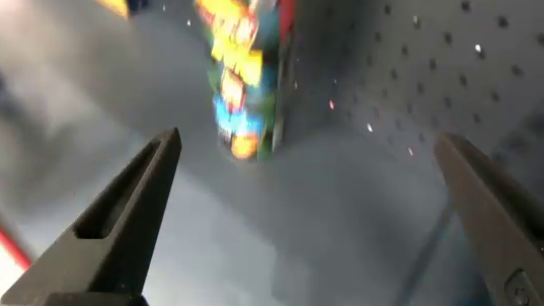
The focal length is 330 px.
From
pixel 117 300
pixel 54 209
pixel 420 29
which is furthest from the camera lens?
pixel 54 209

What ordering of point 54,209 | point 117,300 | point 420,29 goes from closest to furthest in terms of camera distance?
point 117,300 < point 420,29 < point 54,209

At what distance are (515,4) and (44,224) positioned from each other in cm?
40.8

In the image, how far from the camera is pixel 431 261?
29.6 cm

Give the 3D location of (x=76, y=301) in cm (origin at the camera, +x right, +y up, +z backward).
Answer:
(-3.5, -2.7, -6.2)

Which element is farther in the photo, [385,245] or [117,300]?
[385,245]

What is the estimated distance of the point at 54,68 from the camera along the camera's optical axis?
0.431 metres

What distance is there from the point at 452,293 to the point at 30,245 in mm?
370

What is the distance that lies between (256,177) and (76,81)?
26.7 cm

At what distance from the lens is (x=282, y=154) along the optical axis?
0.356m

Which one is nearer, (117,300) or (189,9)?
(117,300)

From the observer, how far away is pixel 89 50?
0.454 meters

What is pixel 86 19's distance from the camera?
1.597 ft

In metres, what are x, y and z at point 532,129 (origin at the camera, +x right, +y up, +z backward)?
(0.198, 0.018, -0.241)

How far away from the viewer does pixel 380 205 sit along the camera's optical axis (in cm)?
32.5

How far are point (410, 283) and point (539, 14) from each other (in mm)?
223

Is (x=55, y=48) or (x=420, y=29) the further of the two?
(x=55, y=48)

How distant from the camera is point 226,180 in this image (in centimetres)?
33.7

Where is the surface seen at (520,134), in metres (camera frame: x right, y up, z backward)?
(0.194, 0.015, -0.249)

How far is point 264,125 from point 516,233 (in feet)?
0.780

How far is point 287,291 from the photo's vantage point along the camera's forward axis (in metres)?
0.278

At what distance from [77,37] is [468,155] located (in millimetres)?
516

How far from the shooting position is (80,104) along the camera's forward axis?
1.304 feet
